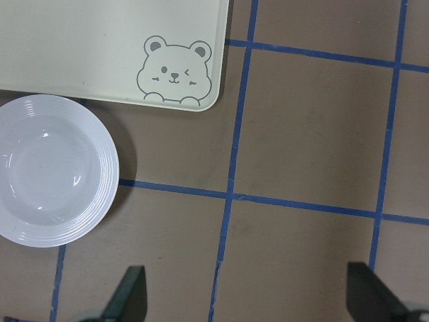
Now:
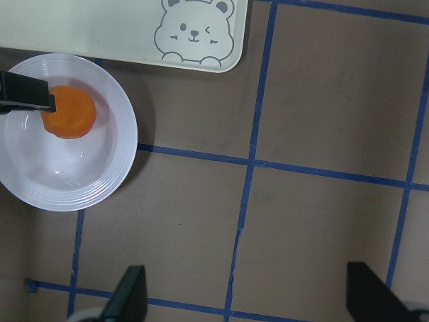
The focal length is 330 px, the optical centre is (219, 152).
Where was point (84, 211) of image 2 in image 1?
[65, 247]
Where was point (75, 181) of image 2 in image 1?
[57, 216]
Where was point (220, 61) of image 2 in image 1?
[199, 100]
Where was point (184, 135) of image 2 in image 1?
[165, 171]
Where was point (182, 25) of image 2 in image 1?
[163, 68]
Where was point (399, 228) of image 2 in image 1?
[372, 258]
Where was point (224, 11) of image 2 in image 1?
[202, 55]
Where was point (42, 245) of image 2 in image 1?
[23, 281]
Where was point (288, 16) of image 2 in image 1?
[262, 60]
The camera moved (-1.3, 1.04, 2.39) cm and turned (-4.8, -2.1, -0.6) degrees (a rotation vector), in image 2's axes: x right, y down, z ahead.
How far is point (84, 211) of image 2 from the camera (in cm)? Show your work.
Match in image 1: (65, 247)
Lens distortion: small
Corrected for the turn = (65, 247) rotated by (4.8, 2.1, 0.6) degrees = (82, 215)
Parallax in y = 215 − 211 = 4 px, too small to triangulate
Depth ≈ 50.9 cm
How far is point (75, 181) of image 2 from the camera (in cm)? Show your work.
Match in image 1: (57, 216)
Lens distortion: small
Corrected for the turn = (57, 216) rotated by (4.8, 2.1, 0.6) degrees = (73, 185)
Parallax in y = 185 − 181 = 4 px, too small to triangulate
Depth ≈ 49.1 cm
